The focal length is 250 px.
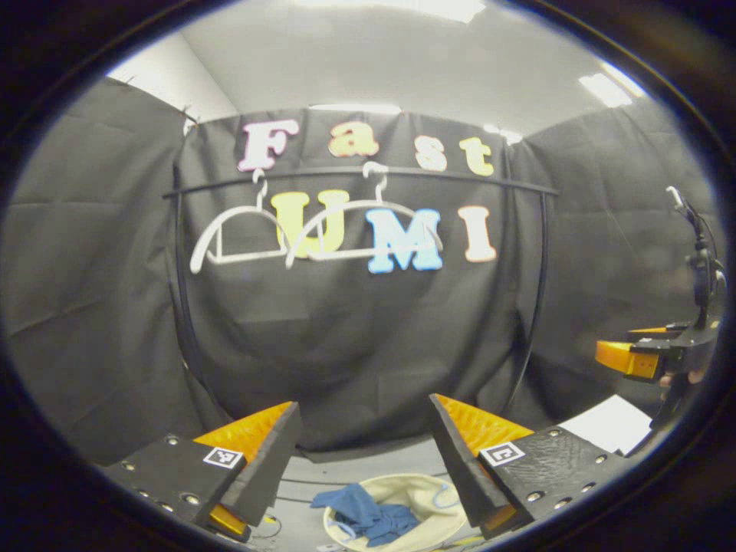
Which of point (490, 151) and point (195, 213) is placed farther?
point (490, 151)

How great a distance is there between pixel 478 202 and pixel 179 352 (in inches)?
63.26

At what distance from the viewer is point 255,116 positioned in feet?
2.627

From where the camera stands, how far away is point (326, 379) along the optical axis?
40.02 inches

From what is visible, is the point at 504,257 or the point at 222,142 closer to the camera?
the point at 222,142

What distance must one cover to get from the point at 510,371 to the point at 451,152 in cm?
138.4

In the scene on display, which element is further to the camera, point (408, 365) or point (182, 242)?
point (408, 365)

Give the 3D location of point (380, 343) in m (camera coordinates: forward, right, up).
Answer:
(1.046, 0.057, -0.342)

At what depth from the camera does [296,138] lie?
33.89 inches

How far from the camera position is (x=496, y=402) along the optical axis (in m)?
1.156

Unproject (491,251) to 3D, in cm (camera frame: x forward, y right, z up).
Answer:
(107.1, 59.5, 13.3)

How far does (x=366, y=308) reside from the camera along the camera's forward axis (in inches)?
40.17

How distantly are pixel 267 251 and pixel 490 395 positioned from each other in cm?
149.5

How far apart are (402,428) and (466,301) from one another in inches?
34.18

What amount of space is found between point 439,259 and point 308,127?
885mm

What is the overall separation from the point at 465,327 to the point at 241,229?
113.0 centimetres

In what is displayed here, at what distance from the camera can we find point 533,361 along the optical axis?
1028 mm

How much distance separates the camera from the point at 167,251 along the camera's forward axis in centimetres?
79.9

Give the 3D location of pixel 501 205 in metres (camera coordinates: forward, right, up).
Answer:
(1.053, 0.669, 0.400)

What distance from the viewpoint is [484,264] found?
1076mm

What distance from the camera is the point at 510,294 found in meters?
1.136
